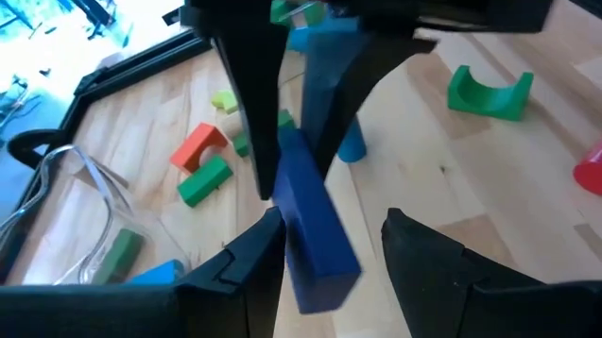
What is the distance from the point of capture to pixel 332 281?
85mm

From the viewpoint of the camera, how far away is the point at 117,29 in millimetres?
3273

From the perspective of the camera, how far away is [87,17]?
11.703 ft

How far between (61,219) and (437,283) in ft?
1.64

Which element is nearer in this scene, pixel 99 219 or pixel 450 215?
pixel 450 215

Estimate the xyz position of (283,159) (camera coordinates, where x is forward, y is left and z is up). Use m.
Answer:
(0.121, 0.007, 0.004)

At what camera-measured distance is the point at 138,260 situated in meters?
0.33

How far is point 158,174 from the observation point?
39.7 centimetres

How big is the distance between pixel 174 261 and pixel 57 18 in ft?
15.92

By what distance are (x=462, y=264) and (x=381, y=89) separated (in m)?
0.30

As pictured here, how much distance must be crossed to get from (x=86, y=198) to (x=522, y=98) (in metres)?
0.52

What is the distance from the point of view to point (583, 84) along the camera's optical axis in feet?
0.85

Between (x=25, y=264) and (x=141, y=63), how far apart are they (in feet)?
1.23

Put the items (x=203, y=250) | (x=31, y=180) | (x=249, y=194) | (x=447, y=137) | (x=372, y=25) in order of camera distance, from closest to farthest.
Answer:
1. (x=372, y=25)
2. (x=447, y=137)
3. (x=203, y=250)
4. (x=249, y=194)
5. (x=31, y=180)

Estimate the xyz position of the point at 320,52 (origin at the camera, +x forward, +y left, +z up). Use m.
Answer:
(0.128, -0.008, 0.049)

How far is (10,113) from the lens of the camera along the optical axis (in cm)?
312.6

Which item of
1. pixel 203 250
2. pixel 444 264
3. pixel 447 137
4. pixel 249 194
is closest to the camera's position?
pixel 444 264

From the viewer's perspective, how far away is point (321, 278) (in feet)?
0.27

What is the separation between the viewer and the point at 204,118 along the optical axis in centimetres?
43.3

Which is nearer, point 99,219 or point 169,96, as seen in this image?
point 99,219

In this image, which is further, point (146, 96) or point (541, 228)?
point (146, 96)

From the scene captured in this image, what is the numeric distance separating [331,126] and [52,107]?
368.1 centimetres

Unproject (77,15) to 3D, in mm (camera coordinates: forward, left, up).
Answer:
(3674, 2683, 1840)
